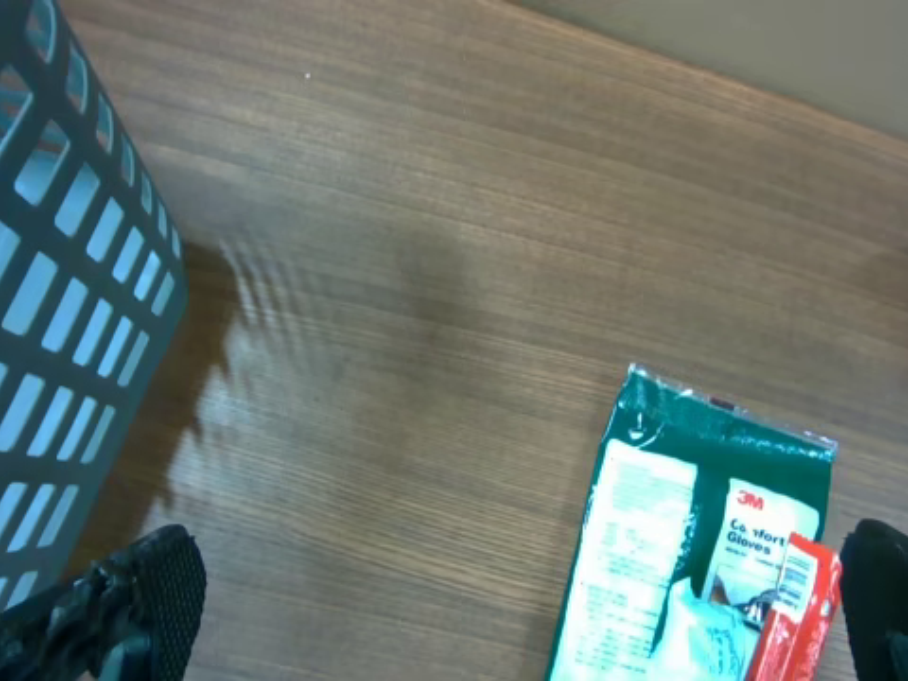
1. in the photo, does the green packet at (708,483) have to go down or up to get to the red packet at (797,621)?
Down.
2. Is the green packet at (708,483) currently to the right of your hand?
Yes.
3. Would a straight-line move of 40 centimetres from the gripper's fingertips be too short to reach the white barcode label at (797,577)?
No.
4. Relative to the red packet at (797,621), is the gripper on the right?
No.
